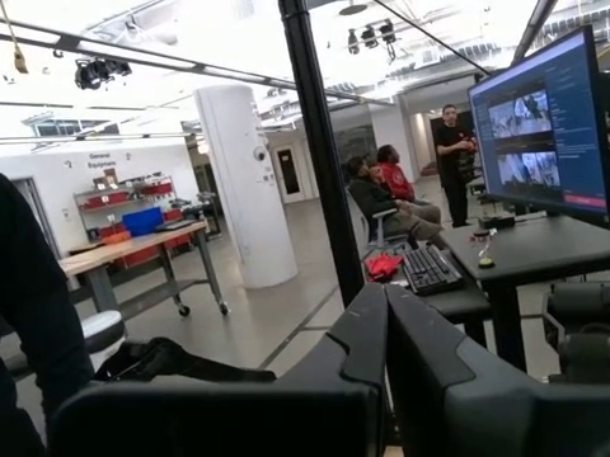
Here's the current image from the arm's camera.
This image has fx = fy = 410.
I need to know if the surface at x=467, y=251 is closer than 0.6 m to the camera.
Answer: No.
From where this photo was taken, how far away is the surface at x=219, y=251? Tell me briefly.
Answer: 6.15 m or so.
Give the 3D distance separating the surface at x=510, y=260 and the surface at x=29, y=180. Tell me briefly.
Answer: Close to 5.49 m.
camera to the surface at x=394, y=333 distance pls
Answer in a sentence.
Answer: The depth is 0.09 m.
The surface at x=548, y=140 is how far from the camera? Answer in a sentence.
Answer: That's 1.04 m.
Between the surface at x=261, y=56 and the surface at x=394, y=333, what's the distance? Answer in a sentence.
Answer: I get 4.81 m.
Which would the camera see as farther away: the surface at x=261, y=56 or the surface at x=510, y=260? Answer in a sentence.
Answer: It would be the surface at x=261, y=56.
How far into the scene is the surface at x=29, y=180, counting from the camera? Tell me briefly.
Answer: Depth: 5.10 m.
